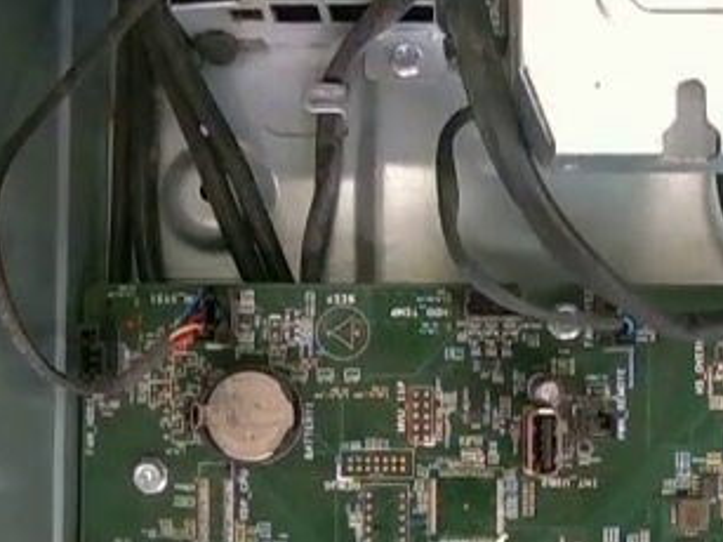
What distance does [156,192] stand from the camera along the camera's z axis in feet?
0.785

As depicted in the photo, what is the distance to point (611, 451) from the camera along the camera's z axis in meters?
0.206

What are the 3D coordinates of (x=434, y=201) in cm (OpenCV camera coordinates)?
(1.8, -1.7, 23.2)

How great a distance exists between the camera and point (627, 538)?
203 millimetres

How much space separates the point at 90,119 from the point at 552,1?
0.131 m

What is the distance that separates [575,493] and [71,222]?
0.130 metres

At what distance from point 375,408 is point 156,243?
0.228ft

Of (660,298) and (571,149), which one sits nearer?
(571,149)

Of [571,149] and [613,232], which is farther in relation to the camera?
[613,232]

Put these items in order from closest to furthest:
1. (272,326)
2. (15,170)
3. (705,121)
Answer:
1. (705,121)
2. (15,170)
3. (272,326)

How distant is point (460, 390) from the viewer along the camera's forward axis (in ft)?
0.691

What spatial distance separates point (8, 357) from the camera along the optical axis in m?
0.190

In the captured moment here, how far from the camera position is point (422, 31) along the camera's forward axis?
0.757ft

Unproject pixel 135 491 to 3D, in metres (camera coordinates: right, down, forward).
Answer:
(-0.052, 0.051, 0.214)

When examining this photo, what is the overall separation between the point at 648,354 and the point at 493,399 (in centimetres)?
3.7

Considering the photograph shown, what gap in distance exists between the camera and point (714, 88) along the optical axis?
0.432ft

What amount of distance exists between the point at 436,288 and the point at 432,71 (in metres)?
0.056

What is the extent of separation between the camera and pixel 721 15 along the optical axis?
0.435ft

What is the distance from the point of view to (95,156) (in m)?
0.232

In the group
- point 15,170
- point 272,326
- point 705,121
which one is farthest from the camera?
point 272,326

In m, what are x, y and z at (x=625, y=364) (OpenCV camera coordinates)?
(0.060, 0.021, 0.208)

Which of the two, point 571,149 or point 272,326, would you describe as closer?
point 571,149
